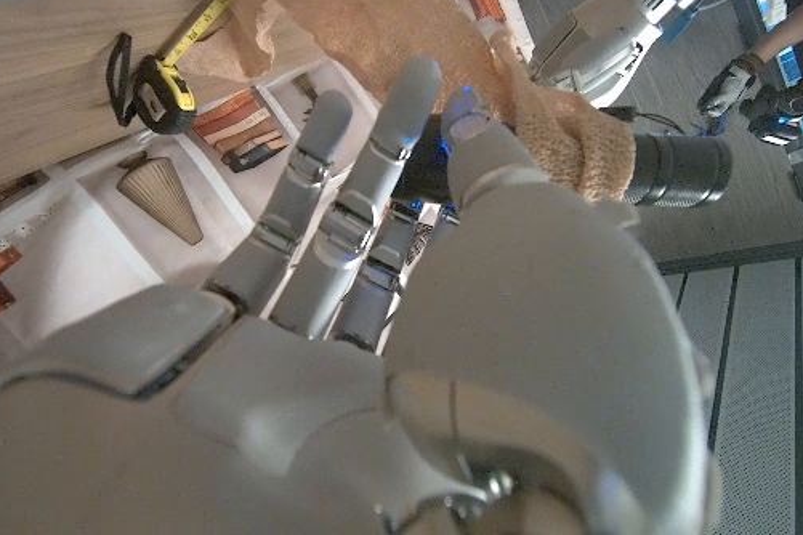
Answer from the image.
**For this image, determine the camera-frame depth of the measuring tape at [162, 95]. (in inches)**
Close to 15.4in.

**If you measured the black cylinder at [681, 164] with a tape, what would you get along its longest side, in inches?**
Looks like 1.4in.

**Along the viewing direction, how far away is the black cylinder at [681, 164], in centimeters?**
Around 13.3cm.

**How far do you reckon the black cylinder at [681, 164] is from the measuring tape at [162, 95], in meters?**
Around 0.456m.

